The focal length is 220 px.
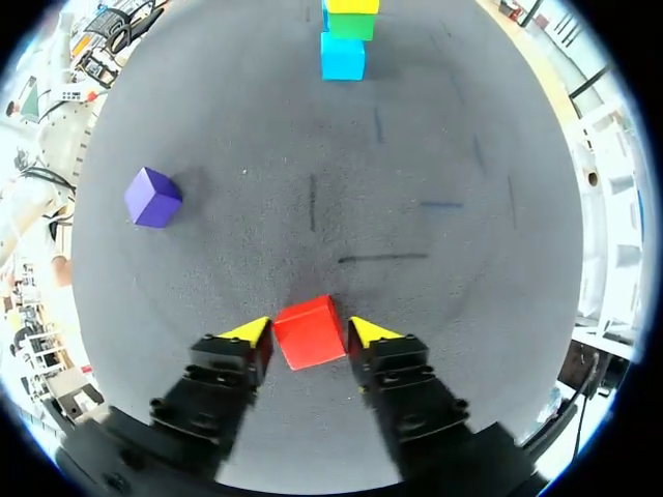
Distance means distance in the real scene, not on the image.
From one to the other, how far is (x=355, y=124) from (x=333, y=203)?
5.9 centimetres

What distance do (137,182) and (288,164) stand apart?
0.111m

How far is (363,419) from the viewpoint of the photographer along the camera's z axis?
127 mm

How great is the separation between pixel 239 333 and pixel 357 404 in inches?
4.45

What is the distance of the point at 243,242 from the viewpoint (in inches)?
5.37

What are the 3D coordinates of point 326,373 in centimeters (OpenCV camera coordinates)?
(0.7, 9.1, 13.1)

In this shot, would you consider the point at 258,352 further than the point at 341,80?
No

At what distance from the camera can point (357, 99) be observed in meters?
0.134

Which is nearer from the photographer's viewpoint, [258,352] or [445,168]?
[258,352]

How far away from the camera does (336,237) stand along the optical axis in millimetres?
133

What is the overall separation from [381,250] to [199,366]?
0.377 feet

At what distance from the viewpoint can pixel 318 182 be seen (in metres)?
0.134

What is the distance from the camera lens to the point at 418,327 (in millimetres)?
127

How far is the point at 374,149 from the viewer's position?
132 millimetres

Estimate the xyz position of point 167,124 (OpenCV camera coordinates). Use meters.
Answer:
(-0.138, -0.107, 0.146)

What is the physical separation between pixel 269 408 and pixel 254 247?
128mm

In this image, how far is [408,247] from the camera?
0.129m

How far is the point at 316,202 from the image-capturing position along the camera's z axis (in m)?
0.134

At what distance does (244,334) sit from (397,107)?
172 millimetres

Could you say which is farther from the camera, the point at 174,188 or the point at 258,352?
the point at 174,188

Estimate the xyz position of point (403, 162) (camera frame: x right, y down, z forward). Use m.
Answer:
(0.057, -0.052, 0.131)
